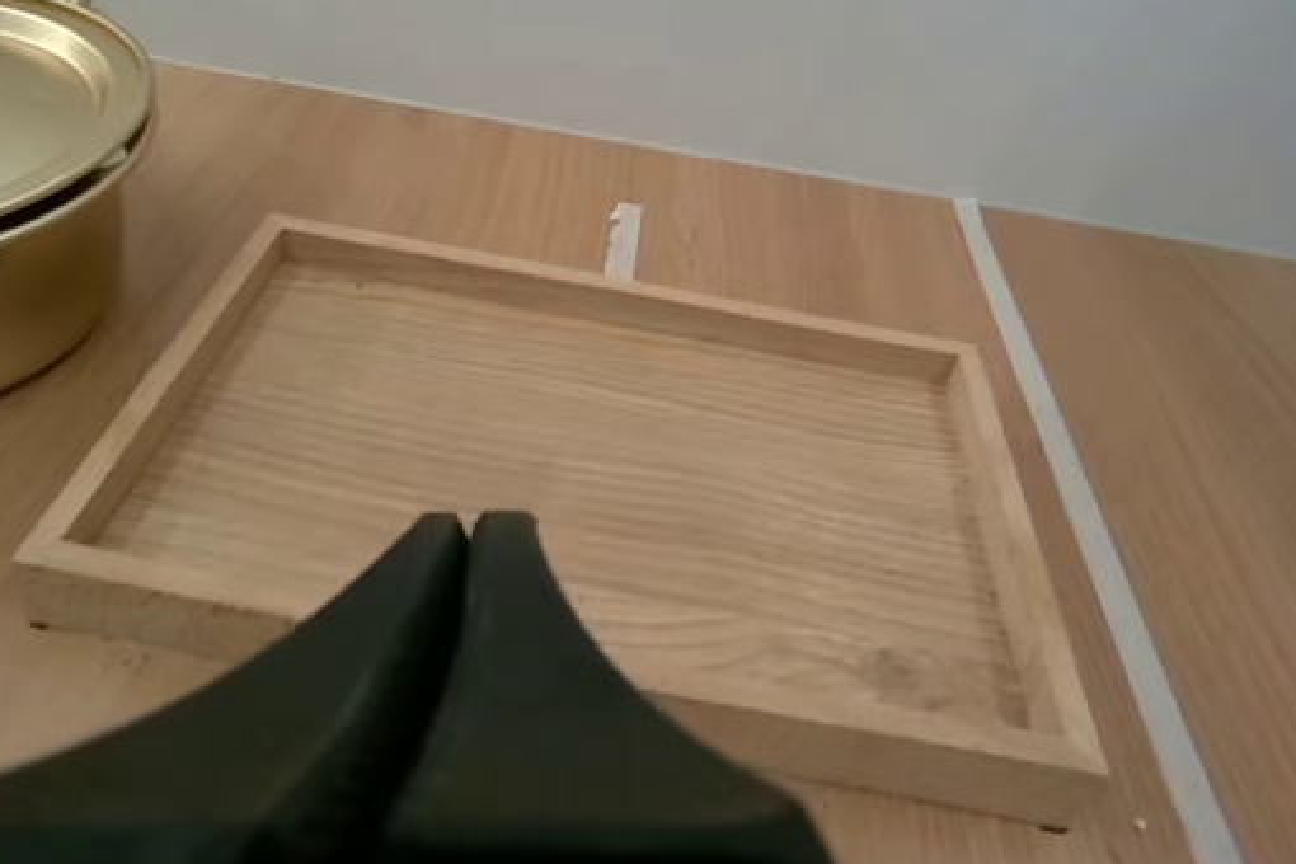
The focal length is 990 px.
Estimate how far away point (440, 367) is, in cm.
32.9
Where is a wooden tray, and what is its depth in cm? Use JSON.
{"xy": [773, 496], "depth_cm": 30.2}
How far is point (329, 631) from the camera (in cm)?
8.2
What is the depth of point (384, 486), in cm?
28.6
